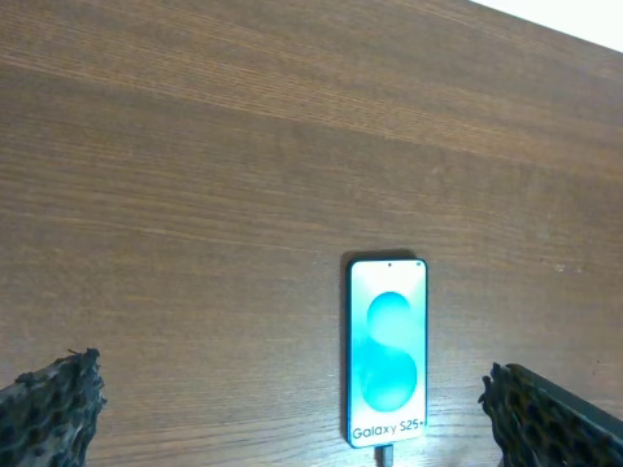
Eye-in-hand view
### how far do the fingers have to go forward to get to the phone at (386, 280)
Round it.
23 cm

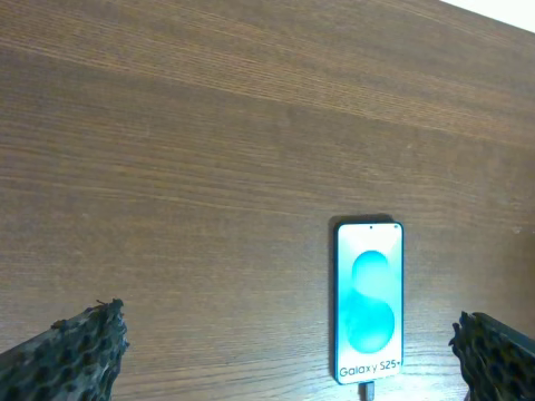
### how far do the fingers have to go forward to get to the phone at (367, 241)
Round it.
23 cm

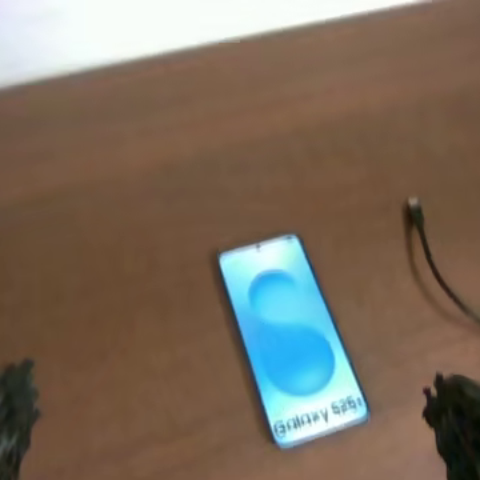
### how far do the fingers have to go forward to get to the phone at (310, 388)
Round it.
17 cm

